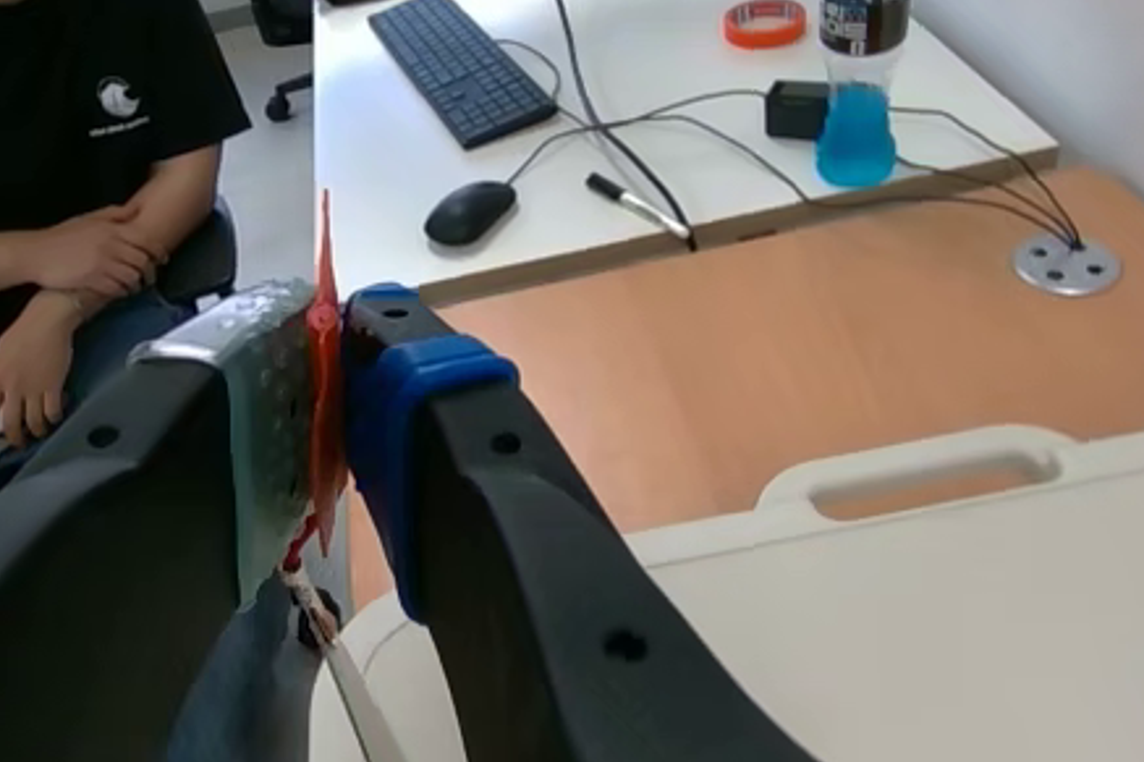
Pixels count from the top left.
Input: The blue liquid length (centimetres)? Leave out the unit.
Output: 9.3
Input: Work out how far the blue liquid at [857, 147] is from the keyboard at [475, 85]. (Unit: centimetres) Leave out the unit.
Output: 44.7
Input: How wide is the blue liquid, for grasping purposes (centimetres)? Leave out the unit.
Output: 5.9
